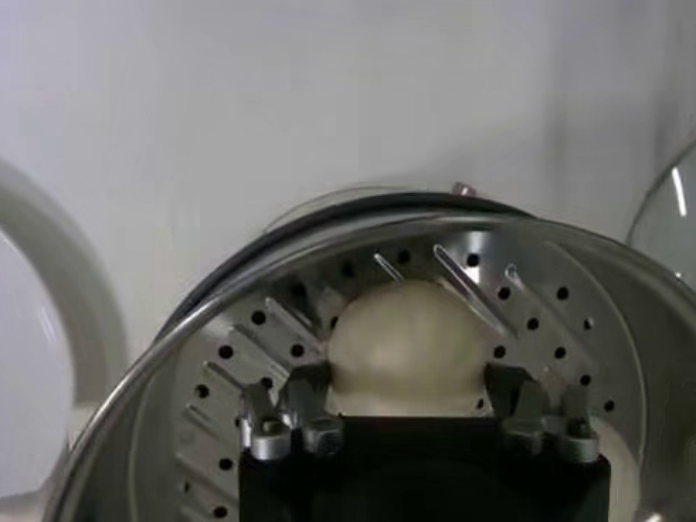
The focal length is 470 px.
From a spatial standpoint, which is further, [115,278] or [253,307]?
[115,278]

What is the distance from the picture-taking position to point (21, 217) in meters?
0.340

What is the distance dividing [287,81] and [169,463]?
0.251 metres

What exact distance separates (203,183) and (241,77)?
0.261 ft

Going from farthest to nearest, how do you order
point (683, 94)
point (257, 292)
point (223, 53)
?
1. point (683, 94)
2. point (223, 53)
3. point (257, 292)

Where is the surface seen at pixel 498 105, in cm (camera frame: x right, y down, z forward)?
(11.6, -12.0, 35.0)

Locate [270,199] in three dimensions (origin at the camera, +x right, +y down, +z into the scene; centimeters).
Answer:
(-5.7, -4.6, 35.1)

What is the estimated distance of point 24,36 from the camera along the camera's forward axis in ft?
1.038

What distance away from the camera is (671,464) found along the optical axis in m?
0.235

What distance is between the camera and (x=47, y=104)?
12.82 inches

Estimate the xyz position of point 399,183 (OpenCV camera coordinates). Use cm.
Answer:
(4.0, -5.9, 35.5)

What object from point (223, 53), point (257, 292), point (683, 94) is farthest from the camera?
point (683, 94)

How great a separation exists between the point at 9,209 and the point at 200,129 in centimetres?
14.1

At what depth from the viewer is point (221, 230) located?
35.2cm

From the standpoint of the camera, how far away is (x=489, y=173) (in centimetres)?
35.9

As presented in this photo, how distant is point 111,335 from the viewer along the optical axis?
14.32 inches

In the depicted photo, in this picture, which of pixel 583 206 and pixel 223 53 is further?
pixel 583 206

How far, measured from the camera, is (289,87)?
33.5cm

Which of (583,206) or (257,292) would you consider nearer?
(257,292)

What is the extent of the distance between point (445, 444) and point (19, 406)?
0.342 meters

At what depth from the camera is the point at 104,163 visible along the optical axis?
1.104ft

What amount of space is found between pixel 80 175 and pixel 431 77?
0.260 metres

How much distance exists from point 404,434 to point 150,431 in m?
0.126
